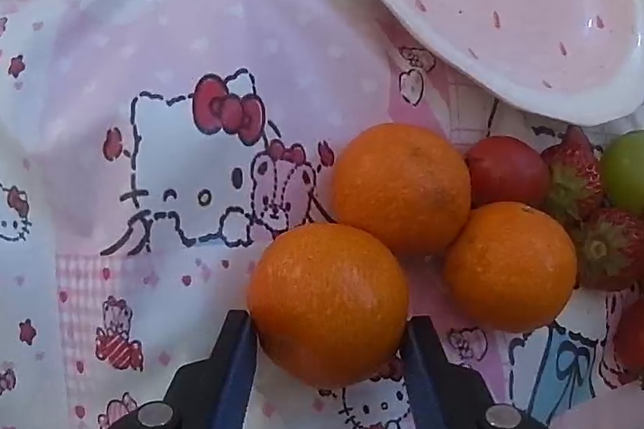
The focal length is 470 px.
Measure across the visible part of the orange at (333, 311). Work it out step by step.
Actual size ≈ 4.3 cm
Edges: (301, 225), (359, 380)
Size in the image = √((359 − 301)² + (380 − 225)²) = 165 px
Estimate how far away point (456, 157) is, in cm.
14.0
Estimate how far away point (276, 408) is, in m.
0.131
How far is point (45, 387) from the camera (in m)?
0.115
